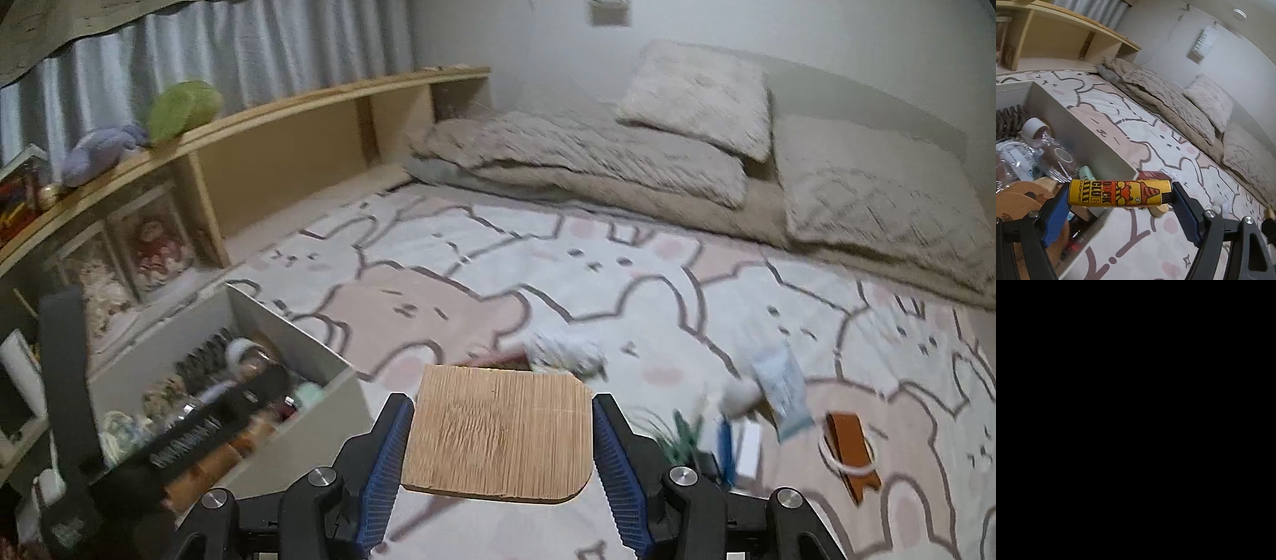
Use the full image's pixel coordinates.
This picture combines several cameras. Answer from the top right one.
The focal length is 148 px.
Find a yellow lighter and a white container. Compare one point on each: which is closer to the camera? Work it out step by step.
Yellow lighter: at (1119, 193), depth ≈ 10.2 cm
White container: at (1095, 139), depth ≈ 21.5 cm
Depths: 10.2 < 21.5
Answer: yellow lighter
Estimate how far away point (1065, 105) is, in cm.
43.0
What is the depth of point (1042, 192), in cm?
14.5
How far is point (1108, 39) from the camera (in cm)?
84.5
